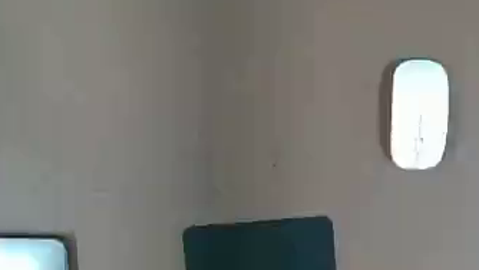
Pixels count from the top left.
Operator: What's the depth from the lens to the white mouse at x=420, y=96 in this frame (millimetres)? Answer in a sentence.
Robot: The z-distance from the camera to the white mouse at x=420, y=96 is 577mm.
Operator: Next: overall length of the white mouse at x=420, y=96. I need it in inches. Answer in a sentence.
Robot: In the real world, the longest dimension of the white mouse at x=420, y=96 is about 4.5in.
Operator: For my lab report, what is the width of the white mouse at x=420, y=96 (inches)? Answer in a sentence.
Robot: The width of the white mouse at x=420, y=96 is 2.4in.
